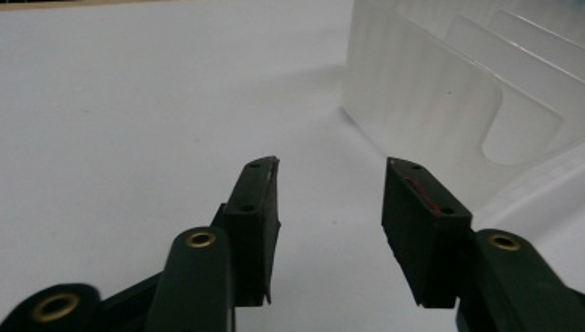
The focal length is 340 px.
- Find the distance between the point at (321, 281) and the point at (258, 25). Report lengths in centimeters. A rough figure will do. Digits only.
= 29
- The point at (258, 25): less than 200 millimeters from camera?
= No.
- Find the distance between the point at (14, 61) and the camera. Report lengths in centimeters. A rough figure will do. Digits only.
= 27
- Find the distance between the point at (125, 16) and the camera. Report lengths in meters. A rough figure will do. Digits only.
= 0.34
